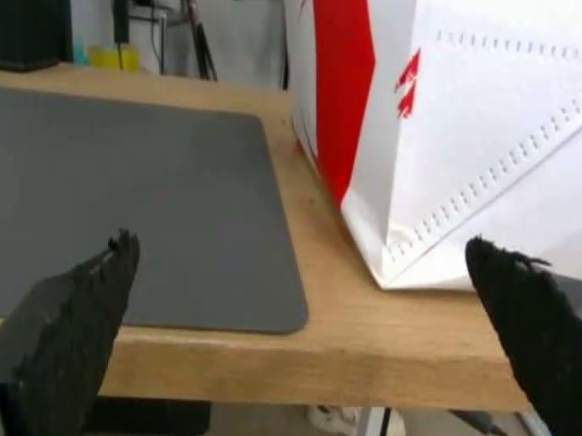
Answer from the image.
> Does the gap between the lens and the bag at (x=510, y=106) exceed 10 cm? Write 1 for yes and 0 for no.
1
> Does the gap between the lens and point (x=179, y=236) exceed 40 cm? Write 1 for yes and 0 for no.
0
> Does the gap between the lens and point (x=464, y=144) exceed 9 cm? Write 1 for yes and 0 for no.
1
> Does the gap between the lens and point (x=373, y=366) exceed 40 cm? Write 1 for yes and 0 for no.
0
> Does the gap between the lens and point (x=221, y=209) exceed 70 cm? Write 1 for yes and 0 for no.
0
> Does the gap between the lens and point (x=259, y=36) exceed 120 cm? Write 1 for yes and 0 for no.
1
